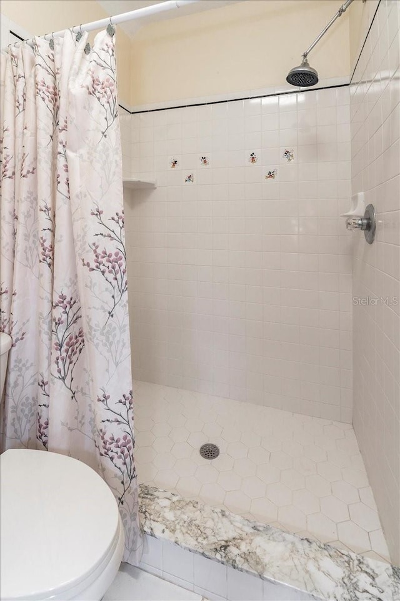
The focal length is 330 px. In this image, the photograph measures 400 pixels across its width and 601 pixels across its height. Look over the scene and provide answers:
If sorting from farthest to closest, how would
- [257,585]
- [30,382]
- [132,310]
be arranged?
[132,310] > [30,382] > [257,585]

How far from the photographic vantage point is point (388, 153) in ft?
3.40

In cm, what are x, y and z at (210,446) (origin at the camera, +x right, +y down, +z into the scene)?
(5, 72, 163)

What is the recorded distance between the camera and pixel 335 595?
0.87 m

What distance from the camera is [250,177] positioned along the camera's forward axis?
6.25 feet

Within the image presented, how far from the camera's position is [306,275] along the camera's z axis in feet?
6.05

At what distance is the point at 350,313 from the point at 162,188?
1347mm

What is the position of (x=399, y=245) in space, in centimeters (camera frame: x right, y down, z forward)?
(56, -15, 93)

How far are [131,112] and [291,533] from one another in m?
2.36

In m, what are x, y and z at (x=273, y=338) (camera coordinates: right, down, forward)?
(0.43, 0.23, 1.95)

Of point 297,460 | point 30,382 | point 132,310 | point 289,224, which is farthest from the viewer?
point 132,310

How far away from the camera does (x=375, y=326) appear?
1251mm

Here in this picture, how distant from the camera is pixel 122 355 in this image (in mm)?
1028

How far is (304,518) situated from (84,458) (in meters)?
0.82

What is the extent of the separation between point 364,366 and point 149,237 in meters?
1.47

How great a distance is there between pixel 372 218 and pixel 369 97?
19.0 inches

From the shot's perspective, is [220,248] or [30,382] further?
[220,248]

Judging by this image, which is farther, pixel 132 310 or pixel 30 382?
pixel 132 310

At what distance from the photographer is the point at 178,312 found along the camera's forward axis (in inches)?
85.2

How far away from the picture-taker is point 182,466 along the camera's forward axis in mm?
1491

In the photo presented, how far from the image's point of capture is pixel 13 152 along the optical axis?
1144 millimetres

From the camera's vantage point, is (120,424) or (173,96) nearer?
(120,424)

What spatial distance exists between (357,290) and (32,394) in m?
1.51
